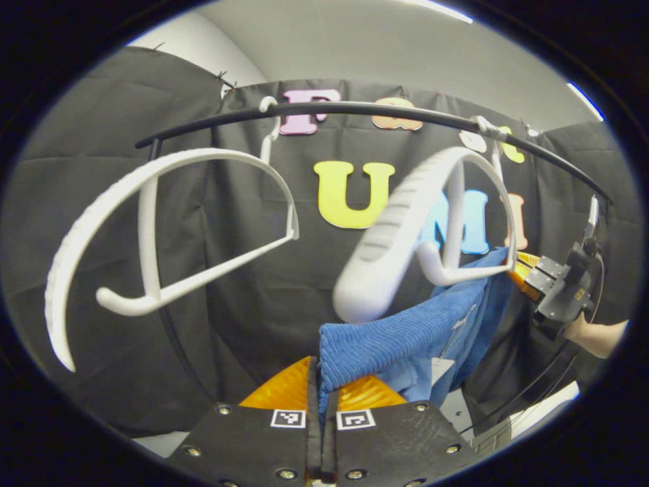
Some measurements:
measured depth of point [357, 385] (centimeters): 9
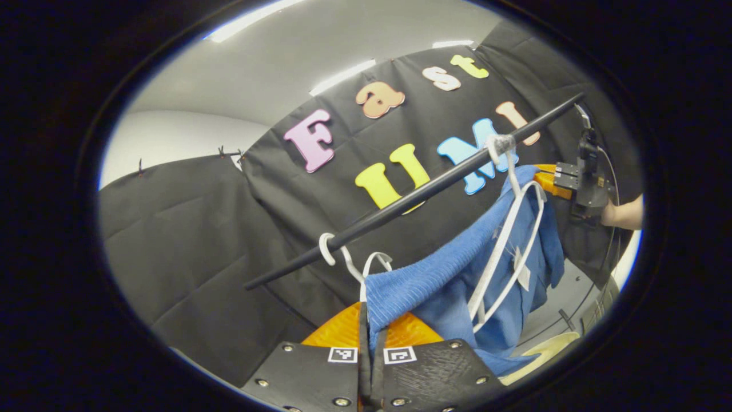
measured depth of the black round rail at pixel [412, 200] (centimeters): 19
